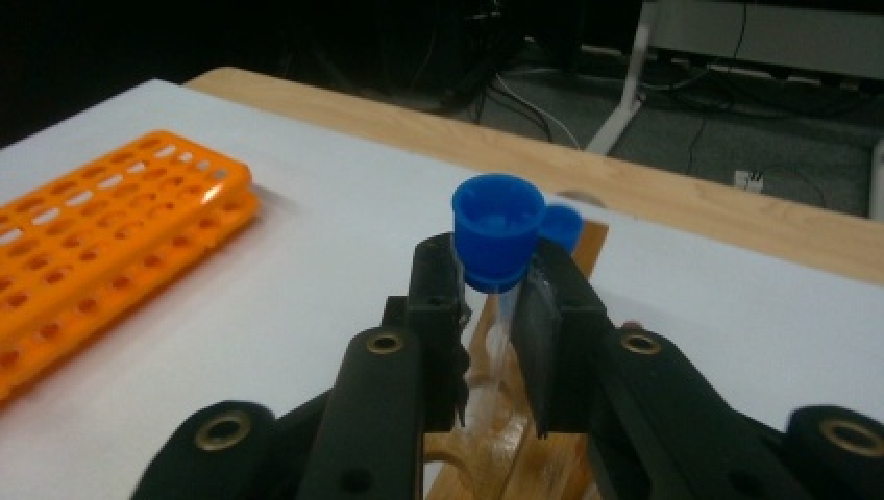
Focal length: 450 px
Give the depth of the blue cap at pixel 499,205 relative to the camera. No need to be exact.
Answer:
8 cm
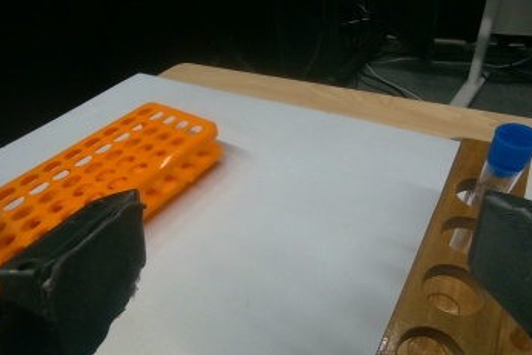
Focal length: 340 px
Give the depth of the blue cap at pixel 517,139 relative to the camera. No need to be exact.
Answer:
13 cm
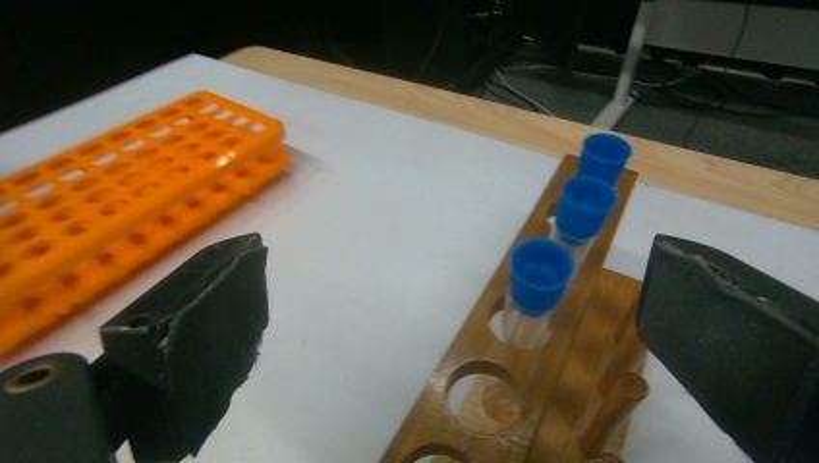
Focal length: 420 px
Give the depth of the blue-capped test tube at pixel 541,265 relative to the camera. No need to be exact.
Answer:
11 cm
